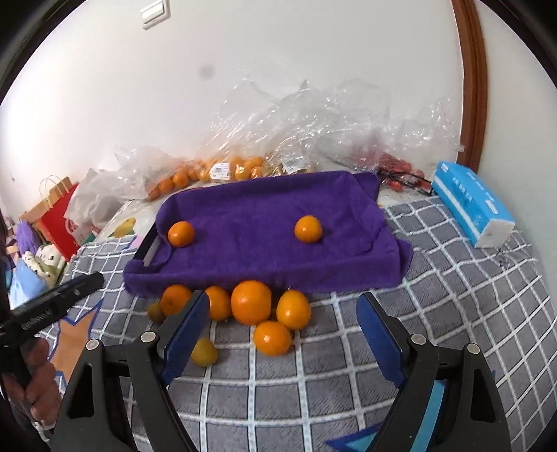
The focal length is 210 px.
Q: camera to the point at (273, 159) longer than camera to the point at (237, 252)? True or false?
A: true
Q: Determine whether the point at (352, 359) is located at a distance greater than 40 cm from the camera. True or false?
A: false
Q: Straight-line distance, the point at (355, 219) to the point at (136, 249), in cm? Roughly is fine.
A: 36 cm
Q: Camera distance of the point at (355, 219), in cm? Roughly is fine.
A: 29 cm
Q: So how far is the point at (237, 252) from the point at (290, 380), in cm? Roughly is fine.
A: 17 cm
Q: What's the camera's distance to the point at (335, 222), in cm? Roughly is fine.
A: 29 cm
